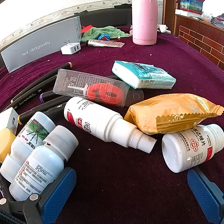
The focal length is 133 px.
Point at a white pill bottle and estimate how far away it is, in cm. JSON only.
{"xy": [191, 147], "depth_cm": 9.2}
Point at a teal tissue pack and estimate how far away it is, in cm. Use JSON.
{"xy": [144, 76], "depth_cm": 13.6}
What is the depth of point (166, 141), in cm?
10.4
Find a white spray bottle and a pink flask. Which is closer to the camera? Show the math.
White spray bottle: at (103, 124), depth ≈ 11.1 cm
Pink flask: at (145, 21), depth ≈ 24.3 cm
Comparison: 11.1 < 24.3
Closer to the camera: white spray bottle
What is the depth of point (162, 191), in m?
0.101
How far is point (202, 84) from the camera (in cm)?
19.2
